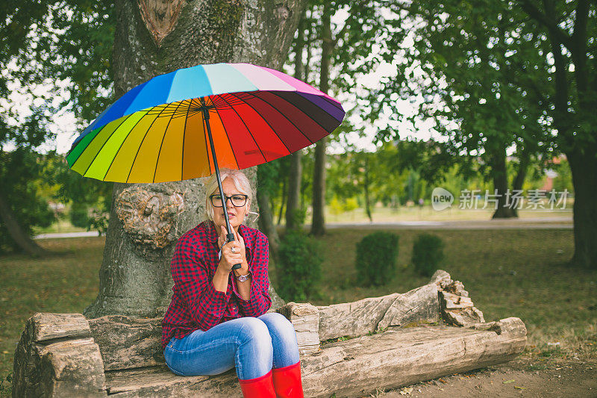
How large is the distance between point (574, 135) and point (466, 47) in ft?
7.43

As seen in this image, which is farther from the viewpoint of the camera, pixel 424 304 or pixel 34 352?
pixel 424 304

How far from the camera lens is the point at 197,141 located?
9.62ft

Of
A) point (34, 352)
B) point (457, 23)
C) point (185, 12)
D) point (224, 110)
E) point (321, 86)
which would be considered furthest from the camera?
point (321, 86)

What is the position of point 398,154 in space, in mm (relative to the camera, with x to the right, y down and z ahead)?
(2736, -1220, 11898)

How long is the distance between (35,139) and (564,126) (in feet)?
40.2

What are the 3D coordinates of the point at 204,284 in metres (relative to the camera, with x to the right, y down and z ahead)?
(-0.55, 0.49, 2.53)

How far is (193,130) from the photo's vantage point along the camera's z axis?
2896 mm

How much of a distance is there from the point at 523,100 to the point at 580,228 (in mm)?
3456

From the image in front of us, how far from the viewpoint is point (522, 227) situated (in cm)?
1572

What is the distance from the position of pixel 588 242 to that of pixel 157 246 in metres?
9.13

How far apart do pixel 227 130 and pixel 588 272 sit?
355 inches

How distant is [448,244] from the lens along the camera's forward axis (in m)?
13.8

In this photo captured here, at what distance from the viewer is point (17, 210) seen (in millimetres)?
14969

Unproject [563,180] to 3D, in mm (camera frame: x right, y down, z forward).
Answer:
(19733, -1388, 32469)

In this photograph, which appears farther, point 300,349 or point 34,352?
point 300,349

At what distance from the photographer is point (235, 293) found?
8.53 feet

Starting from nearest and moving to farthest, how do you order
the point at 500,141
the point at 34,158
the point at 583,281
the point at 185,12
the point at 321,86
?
the point at 185,12 < the point at 500,141 < the point at 583,281 < the point at 34,158 < the point at 321,86

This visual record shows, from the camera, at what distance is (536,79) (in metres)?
8.07

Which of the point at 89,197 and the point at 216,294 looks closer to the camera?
the point at 216,294

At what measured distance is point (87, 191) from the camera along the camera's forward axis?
928 cm

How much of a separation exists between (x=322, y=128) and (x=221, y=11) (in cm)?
164

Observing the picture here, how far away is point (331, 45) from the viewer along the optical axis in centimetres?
1273
